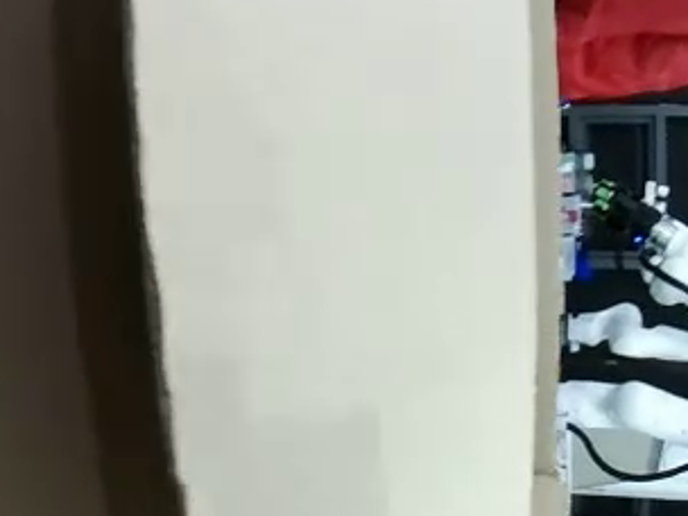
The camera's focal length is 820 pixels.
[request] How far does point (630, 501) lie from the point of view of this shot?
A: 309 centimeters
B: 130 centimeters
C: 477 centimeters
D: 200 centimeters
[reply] C
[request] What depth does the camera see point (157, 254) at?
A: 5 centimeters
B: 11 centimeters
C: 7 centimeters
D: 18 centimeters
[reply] B
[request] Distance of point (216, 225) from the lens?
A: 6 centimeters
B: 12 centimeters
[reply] B
